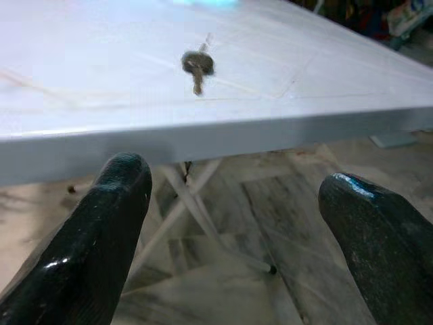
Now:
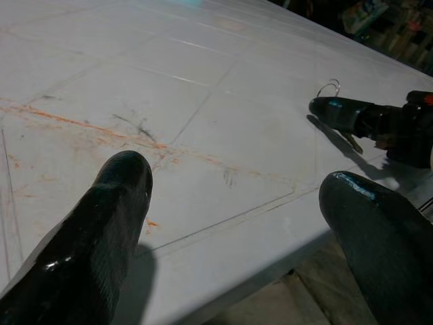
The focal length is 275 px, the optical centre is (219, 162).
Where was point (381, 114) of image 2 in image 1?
moved
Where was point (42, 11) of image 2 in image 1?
out of view
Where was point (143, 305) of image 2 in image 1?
out of view
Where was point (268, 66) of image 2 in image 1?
[189, 30]
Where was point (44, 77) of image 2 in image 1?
out of view
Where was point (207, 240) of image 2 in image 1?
out of view
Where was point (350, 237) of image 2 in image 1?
on the gripper
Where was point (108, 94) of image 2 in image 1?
out of view
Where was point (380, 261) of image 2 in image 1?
on the gripper
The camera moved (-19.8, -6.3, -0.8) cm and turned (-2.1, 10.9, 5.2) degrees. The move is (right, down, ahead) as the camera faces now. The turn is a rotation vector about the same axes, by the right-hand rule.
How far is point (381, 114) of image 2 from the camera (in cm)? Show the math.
Same point in image 1: it moved, so can't triangulate
Estimated depth ≈ 22.2 cm
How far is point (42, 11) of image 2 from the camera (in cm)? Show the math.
Same point in image 1: out of view, so can't triangulate
Estimated depth ≈ 32.8 cm
